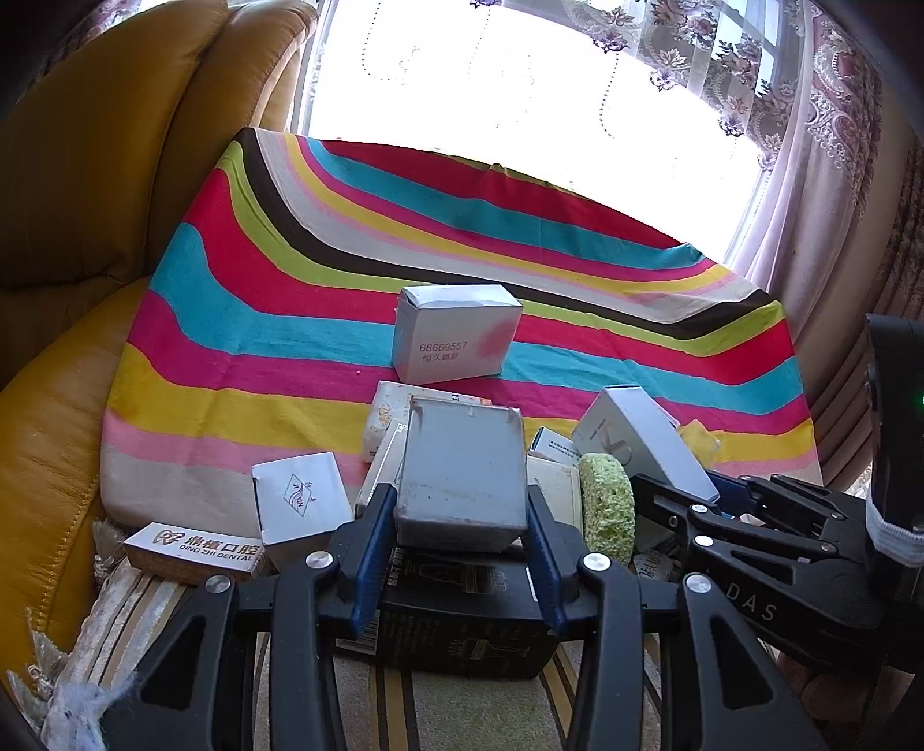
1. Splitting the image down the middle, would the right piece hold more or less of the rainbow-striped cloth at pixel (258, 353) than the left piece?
less
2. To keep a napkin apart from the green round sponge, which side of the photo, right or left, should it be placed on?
left
